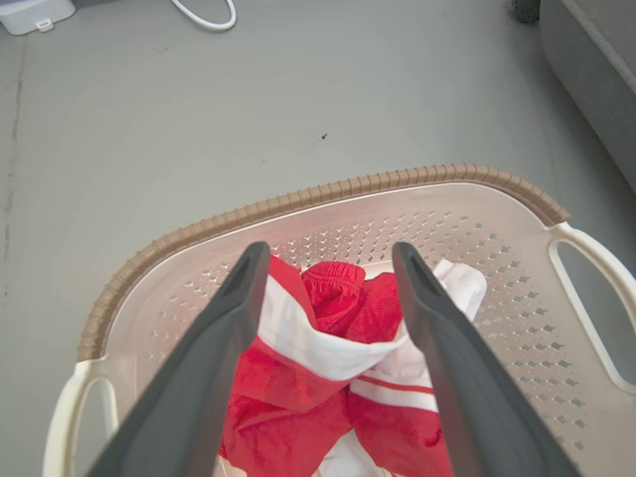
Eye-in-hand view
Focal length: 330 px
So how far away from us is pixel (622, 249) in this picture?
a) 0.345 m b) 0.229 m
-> a)
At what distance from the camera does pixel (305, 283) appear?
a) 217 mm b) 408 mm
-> a)
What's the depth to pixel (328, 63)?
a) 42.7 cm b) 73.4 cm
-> a)
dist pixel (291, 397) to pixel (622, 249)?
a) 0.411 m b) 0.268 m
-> a)
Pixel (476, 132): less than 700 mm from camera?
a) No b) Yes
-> b)
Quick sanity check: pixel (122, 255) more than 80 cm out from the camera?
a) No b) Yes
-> a)
